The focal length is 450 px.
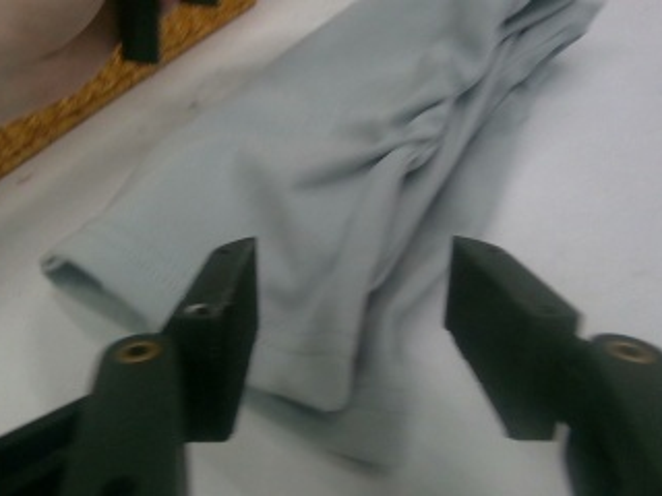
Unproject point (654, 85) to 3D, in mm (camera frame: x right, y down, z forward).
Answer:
(137, -69, 194)

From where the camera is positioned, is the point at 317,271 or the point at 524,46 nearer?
the point at 317,271

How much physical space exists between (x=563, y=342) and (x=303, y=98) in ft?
0.592

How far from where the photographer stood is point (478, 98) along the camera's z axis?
0.615 ft

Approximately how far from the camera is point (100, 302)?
19.4 cm

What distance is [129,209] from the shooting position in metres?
0.190

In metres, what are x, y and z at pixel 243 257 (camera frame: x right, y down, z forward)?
(-0.018, 0.002, 0.091)

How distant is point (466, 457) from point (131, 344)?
0.282 feet

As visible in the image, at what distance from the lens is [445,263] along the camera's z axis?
0.154 m

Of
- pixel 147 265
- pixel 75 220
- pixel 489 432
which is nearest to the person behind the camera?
pixel 489 432

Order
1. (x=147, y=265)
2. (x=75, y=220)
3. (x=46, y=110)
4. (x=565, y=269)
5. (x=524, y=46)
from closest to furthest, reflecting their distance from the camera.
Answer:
(x=565, y=269) → (x=147, y=265) → (x=524, y=46) → (x=75, y=220) → (x=46, y=110)

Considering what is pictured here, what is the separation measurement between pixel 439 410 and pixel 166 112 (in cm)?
29.8

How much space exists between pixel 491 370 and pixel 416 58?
15.9cm

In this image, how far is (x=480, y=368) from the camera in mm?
89

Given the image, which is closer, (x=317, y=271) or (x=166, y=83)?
(x=317, y=271)

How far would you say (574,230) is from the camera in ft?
0.499

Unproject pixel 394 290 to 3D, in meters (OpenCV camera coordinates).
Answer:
(0.021, 0.014, 0.152)

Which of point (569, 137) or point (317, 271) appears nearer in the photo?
point (317, 271)

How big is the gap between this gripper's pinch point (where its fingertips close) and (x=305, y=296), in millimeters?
38

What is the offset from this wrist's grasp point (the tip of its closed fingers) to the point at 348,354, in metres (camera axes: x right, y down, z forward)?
(0.001, 0.022, 0.007)

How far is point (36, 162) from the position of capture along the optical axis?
340 millimetres

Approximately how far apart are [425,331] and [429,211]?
0.171 ft

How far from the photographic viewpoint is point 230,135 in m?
0.217

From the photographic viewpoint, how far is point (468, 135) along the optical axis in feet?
0.604

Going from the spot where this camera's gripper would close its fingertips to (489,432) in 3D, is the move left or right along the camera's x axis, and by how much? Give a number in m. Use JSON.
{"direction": "right", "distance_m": 0.035}

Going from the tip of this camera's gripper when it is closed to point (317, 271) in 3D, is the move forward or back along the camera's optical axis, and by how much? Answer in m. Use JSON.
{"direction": "forward", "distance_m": 0.042}
